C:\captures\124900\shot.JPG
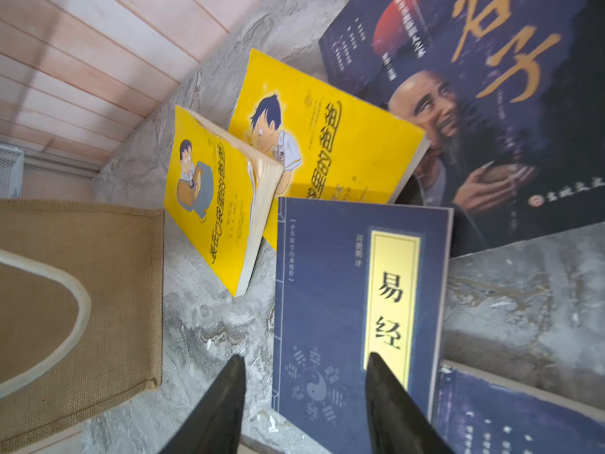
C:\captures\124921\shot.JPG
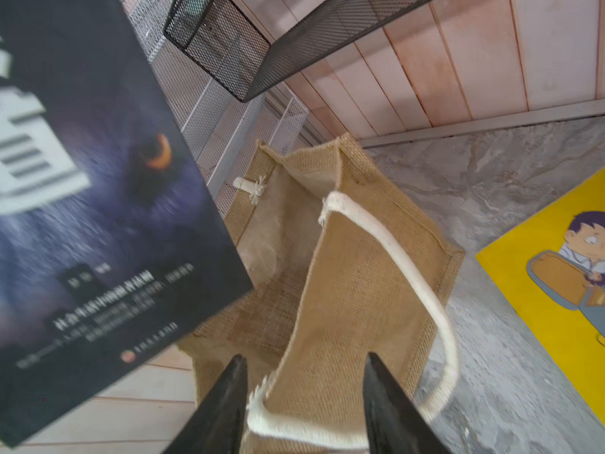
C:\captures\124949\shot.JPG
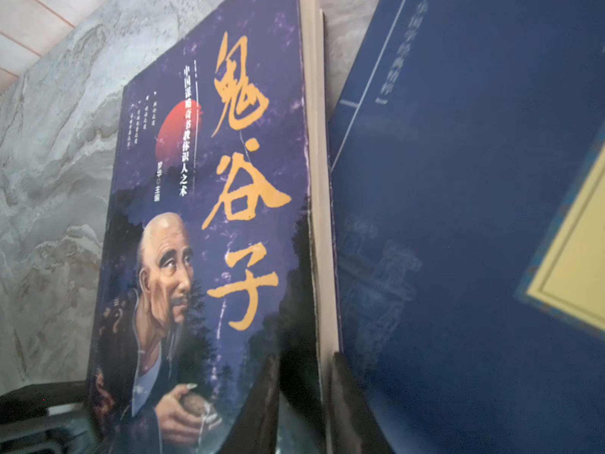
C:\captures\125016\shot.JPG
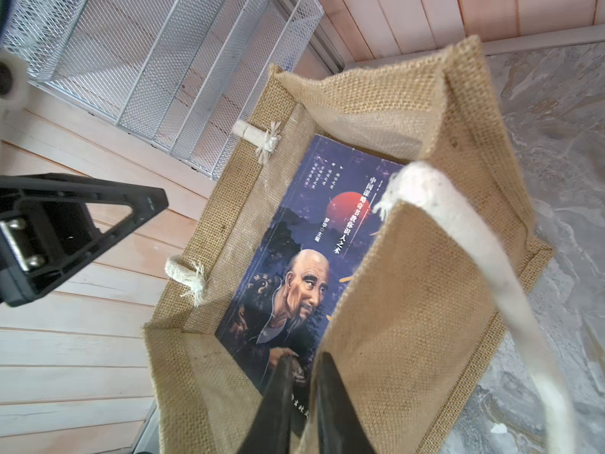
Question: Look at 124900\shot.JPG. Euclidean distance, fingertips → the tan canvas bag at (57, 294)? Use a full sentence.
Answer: Measured from the fingertips, the tan canvas bag at (57, 294) is 36.2 cm away.

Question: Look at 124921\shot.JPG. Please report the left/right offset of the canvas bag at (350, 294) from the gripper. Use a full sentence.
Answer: Seen from the wrist camera, the canvas bag at (350, 294) is offset from the fingertips by 3.7 cm to the right.

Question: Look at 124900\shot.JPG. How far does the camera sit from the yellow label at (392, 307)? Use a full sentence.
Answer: The range from the camera to the yellow label at (392, 307) is 16.4 cm.

